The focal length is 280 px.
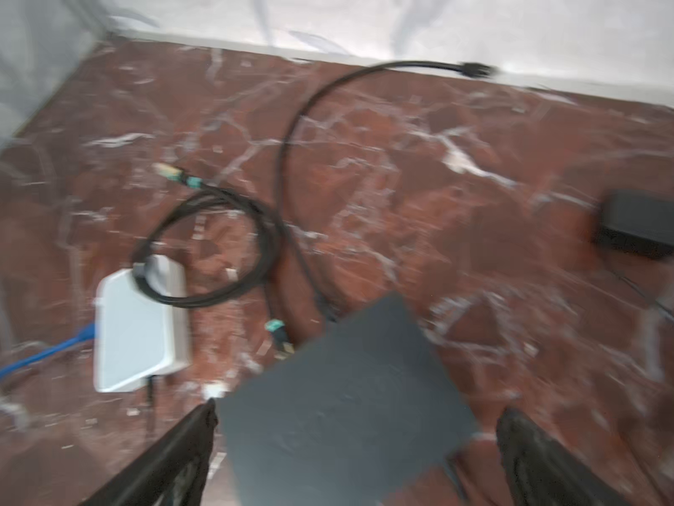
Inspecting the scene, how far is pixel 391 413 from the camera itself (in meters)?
0.186

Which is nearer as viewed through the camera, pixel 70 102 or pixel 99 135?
pixel 99 135

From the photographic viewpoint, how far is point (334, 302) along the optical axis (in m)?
0.251

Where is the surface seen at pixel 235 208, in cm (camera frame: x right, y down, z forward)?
(-11.0, -4.5, 31.9)

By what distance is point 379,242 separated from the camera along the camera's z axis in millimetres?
261

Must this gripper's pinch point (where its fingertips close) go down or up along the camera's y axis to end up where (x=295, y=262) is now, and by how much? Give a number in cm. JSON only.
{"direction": "up", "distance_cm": 4.3}

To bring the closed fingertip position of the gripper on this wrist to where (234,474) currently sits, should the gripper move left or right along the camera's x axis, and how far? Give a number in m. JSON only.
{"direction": "left", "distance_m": 0.073}

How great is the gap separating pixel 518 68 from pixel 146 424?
496mm

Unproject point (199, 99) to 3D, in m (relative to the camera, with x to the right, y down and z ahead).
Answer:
(-0.190, -0.199, 0.408)

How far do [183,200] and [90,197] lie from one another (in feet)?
0.476

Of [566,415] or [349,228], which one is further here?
[349,228]

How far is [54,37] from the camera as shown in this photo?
0.543 metres

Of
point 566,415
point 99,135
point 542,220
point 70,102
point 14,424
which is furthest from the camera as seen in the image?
point 70,102

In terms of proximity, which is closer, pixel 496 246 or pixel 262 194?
pixel 496 246

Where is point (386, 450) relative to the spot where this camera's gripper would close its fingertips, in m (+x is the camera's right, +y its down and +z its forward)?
(0.028, 0.066, 0.085)

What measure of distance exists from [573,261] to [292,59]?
1.292 feet

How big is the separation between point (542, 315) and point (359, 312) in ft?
0.453

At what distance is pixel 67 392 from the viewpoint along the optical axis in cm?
28.4

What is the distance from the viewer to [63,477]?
0.252 m

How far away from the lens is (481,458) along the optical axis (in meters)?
0.185

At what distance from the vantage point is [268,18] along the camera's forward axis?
411 millimetres

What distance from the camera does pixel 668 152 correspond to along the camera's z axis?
226 mm

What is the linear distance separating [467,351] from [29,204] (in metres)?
0.568

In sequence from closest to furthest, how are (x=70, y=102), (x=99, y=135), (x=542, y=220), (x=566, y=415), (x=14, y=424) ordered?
(x=566, y=415), (x=542, y=220), (x=14, y=424), (x=99, y=135), (x=70, y=102)

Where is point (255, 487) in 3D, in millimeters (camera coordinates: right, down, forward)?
(-53, 145, 190)

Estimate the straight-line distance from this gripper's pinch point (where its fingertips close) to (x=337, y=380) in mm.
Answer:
114

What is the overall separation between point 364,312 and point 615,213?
0.194 metres
